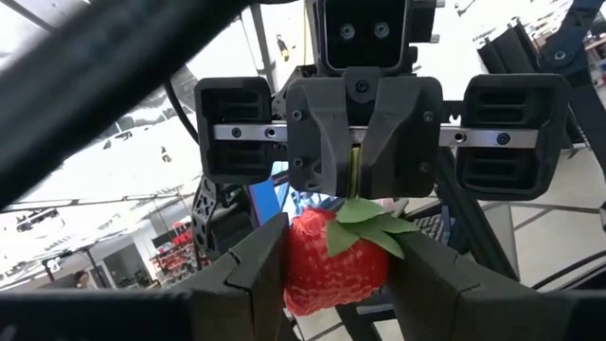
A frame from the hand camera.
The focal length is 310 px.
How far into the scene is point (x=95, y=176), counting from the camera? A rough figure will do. 395cm
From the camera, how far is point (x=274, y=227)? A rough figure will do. 9cm
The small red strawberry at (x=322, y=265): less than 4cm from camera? no
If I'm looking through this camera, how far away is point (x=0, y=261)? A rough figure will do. 372cm
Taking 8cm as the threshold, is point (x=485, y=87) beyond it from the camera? yes
